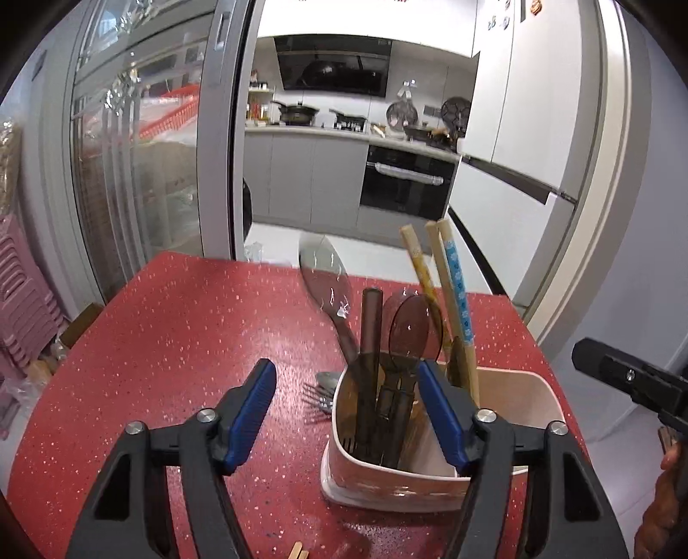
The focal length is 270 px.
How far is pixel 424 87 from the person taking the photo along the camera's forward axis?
63.65 inches

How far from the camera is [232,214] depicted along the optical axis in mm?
457

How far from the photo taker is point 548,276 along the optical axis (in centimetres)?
47.1

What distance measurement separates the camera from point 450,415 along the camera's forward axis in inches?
2.94

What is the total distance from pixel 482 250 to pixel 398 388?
743mm

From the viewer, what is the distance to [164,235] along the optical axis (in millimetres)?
566

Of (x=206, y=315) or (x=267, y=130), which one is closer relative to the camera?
(x=206, y=315)

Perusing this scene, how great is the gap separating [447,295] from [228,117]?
425mm

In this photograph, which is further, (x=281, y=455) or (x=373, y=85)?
(x=373, y=85)

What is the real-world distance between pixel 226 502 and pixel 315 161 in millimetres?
1903

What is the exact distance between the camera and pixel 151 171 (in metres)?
0.46

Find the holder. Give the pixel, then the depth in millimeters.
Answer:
[512,387], 165 millimeters

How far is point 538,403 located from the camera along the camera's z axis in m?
0.15

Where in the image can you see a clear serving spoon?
[327, 284]

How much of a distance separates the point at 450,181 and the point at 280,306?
5.405ft

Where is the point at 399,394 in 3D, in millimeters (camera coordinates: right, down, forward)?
(33, 62, 155)

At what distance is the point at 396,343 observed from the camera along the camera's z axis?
153mm

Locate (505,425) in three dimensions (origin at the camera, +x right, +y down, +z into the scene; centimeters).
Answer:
(4.9, 4.0, 6.4)

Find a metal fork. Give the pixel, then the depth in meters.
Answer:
(316, 398), 0.271 meters

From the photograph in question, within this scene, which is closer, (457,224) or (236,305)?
(236,305)
